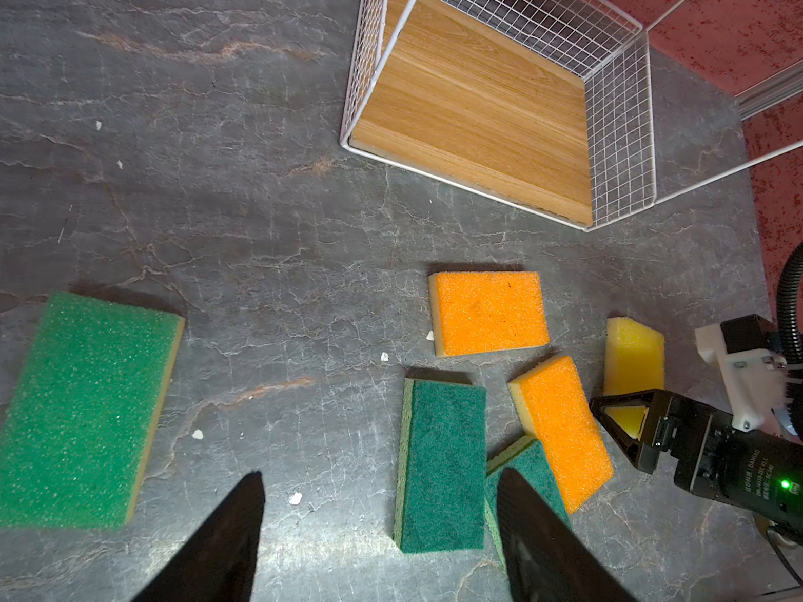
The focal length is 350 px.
Prompt: Does the end effector need a leftward or rightward shift to align with the tilted orange sponge at (560,429)?
Response: right

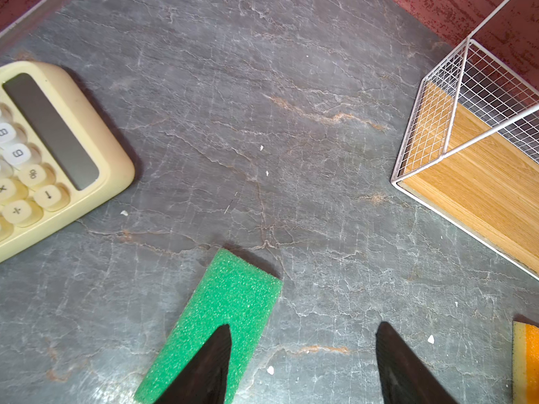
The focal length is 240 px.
Prompt: Does the end effector need a leftward or rightward shift to align with the cream calculator at (40,158)?
Response: left

